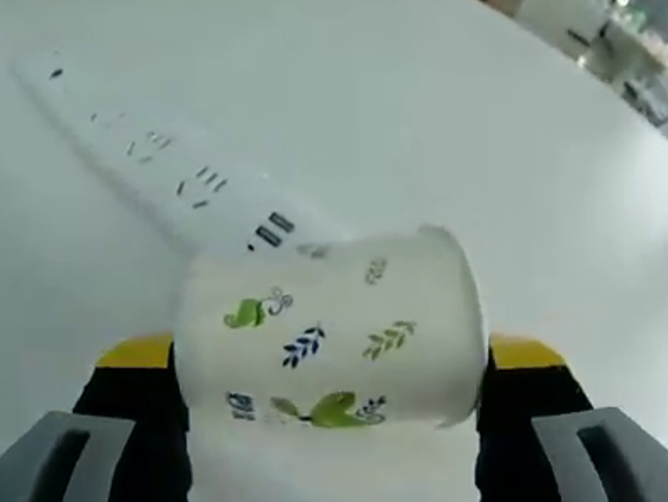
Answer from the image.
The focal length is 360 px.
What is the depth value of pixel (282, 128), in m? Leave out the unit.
0.193
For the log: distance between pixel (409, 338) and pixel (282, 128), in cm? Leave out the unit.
14.7
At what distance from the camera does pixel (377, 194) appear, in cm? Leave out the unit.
18.6
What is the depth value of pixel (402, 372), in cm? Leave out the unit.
8.7
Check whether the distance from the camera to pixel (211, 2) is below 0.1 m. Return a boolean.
false
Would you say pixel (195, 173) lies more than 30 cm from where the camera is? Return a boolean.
false
